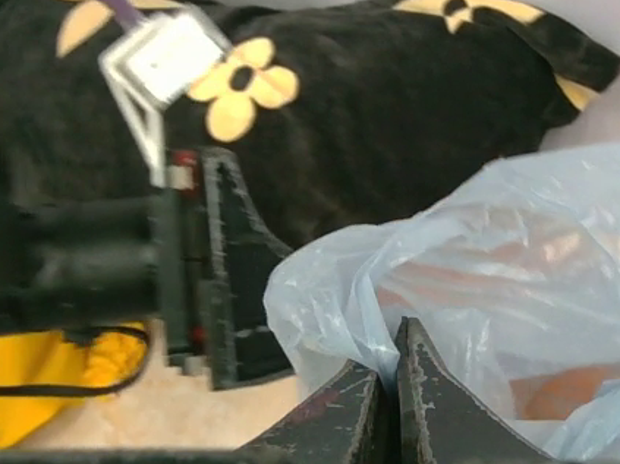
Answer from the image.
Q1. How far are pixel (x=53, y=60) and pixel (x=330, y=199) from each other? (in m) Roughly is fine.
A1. 0.30 metres

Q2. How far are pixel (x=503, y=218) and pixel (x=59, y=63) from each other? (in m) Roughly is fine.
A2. 0.55 metres

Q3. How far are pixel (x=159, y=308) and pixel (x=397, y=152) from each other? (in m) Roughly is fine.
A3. 0.32 metres

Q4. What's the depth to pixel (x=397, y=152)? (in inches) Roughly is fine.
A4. 22 inches

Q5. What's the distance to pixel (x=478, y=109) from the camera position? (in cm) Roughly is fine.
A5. 56 centimetres

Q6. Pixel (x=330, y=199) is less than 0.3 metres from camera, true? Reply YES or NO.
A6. NO

